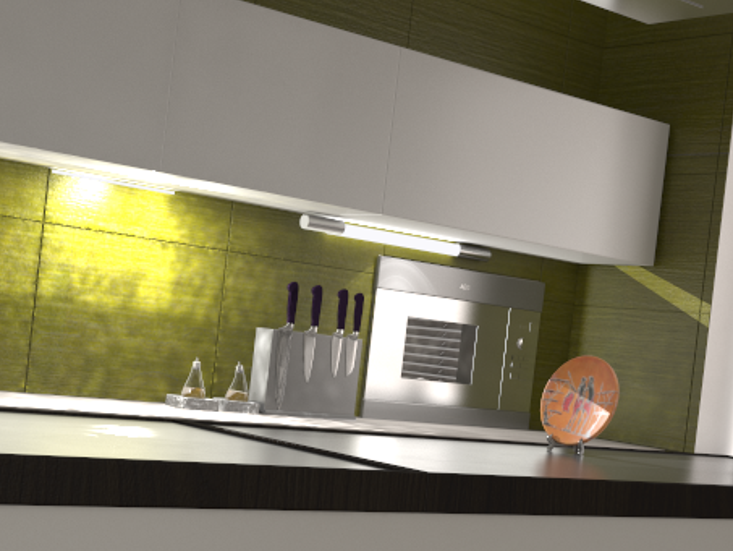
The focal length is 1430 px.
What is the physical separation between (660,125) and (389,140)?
1.05m

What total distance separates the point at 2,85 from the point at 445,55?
155 centimetres

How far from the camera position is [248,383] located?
3.87m

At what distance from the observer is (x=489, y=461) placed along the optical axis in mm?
2300

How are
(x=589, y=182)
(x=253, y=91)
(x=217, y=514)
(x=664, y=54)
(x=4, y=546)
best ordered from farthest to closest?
(x=664, y=54), (x=589, y=182), (x=253, y=91), (x=217, y=514), (x=4, y=546)

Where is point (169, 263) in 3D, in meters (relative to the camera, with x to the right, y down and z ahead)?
(-0.51, -0.03, 3.72)

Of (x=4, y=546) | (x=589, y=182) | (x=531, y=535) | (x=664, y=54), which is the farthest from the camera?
(x=664, y=54)

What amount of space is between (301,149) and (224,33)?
340 millimetres

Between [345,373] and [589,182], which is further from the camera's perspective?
[589,182]

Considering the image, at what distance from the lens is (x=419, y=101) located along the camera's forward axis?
3.77 meters

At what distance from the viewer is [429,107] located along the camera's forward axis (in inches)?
149

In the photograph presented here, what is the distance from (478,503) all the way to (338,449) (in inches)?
12.4

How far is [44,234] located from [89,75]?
0.48 meters

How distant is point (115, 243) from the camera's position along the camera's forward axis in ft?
11.9

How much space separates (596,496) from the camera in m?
2.08

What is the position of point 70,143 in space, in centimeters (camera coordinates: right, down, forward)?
(-64, -28, 318)

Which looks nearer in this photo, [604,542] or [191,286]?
[604,542]

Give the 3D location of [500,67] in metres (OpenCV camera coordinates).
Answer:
(0.41, -0.63, 4.39)

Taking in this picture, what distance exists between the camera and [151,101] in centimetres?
330

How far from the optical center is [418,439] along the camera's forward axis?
8.68 feet

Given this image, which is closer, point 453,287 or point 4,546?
point 4,546

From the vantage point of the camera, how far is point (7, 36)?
309cm

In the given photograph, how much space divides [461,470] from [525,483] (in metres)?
0.10
